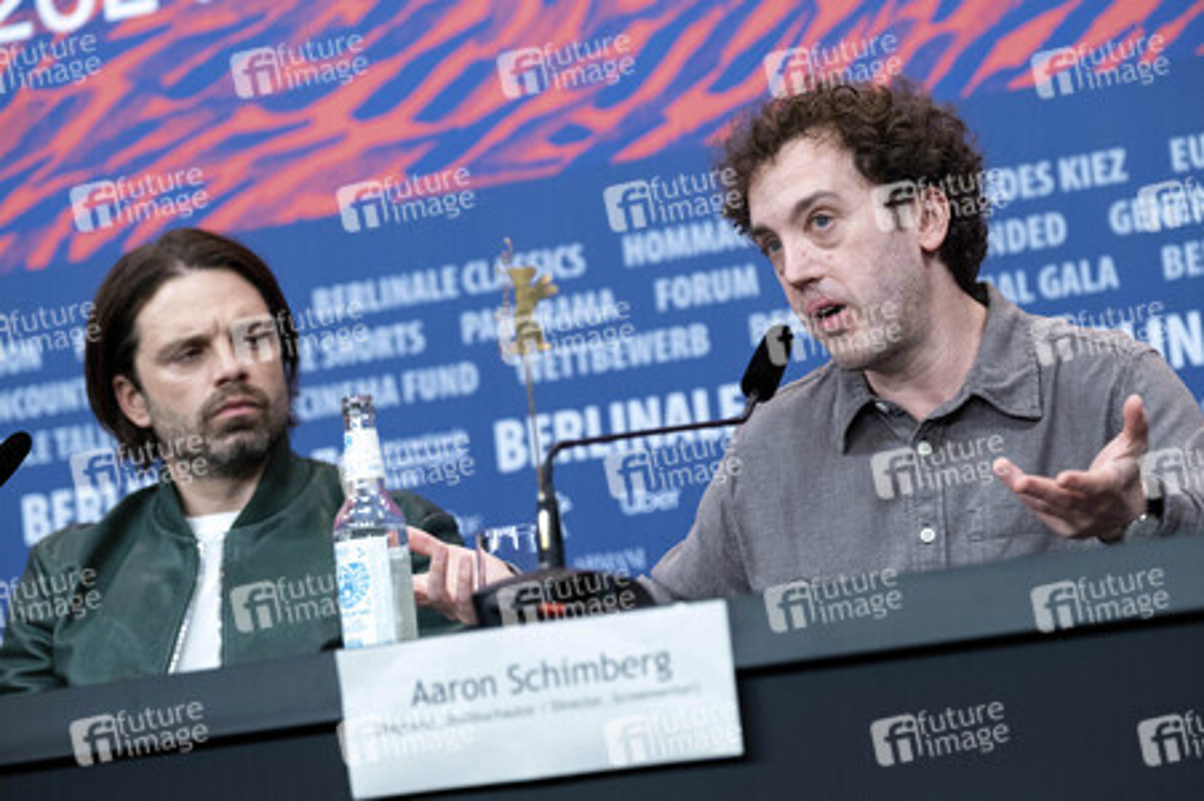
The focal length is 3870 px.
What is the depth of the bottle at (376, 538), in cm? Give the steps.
Opposite edges: (357, 395), (380, 645)
True size ≈ 20.7 cm
Size in pixels = √((380 - 357)² + (645 - 395)²) = 251 px
Depth = focal length · true size / size in pixels = 3870 · 20.7 / 251 = 319.2 cm
